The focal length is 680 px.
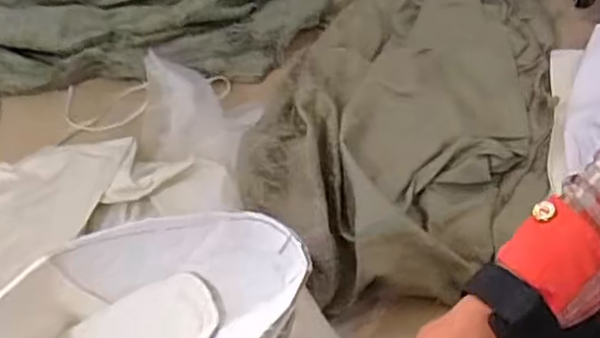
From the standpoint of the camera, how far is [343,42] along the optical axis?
1.165 metres

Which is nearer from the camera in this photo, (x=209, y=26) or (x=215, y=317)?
(x=215, y=317)

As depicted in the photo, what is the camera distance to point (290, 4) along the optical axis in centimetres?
117.9

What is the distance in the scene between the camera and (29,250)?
2.905ft

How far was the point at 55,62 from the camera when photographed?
1151mm

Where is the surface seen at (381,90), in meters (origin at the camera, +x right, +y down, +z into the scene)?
(0.125, -0.121, 1.021)

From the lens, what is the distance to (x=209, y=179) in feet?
3.073

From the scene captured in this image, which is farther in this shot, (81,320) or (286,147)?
(286,147)

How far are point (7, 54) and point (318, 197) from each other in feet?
2.011

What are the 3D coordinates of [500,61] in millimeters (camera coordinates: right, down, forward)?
(332, -178, 1079)

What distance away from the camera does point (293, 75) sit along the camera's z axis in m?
1.136

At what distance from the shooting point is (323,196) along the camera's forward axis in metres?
0.867

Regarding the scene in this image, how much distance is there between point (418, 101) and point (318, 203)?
26.7 cm

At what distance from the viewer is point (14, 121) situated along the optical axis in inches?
44.68

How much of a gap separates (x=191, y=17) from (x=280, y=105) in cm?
23.3

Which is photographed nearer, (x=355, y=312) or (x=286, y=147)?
(x=355, y=312)

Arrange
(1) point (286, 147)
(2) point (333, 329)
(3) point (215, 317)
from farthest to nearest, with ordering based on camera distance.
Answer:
(1) point (286, 147)
(2) point (333, 329)
(3) point (215, 317)

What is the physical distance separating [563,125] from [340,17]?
42.9 centimetres

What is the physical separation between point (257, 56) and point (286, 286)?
27.60 inches

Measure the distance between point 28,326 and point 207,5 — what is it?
2.347 ft

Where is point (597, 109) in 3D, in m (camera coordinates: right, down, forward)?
(0.449, -0.089, 0.965)

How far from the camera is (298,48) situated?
114.9cm

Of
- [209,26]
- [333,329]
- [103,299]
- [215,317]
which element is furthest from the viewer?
[209,26]
